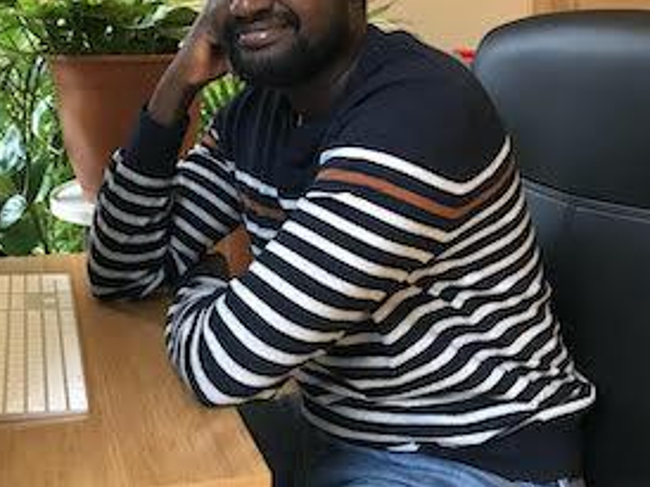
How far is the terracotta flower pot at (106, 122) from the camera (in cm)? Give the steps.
Edge pixels: (168, 55), (88, 197)
Actual span ≈ 28.2 cm
Span in pixels = √((168 - 88)² + (197 - 55)²) = 163 px
Focal length ≈ 1020 px
Depth = focal length · actual span / span in pixels = 1020 · 28.2 / 163 = 176.5 cm
